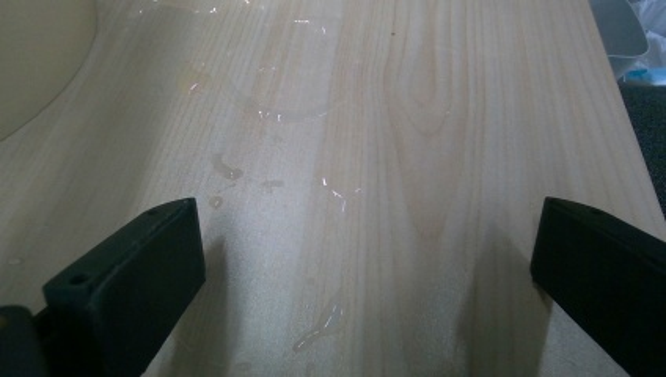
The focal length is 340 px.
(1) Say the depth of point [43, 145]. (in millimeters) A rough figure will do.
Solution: Around 114mm.
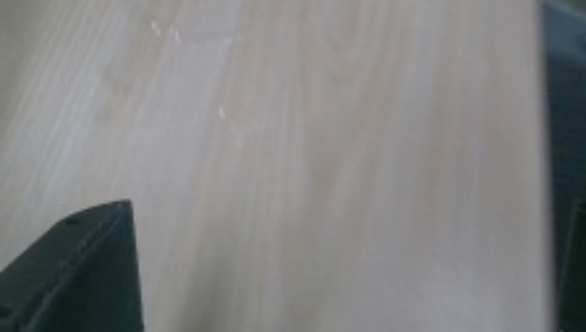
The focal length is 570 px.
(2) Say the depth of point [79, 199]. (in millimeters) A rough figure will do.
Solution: Around 149mm.
